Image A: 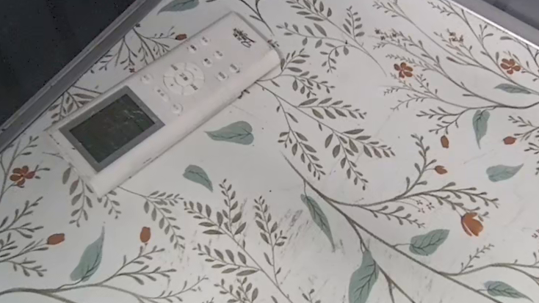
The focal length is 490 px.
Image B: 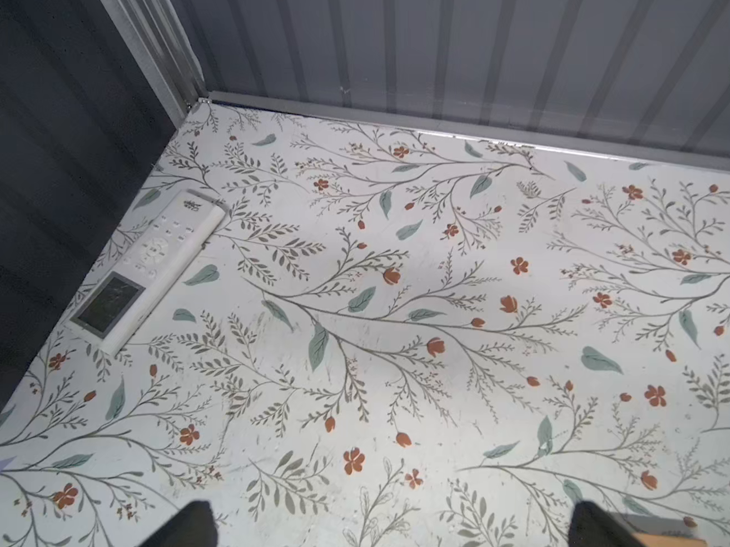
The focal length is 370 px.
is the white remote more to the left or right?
left

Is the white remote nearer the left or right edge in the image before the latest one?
left

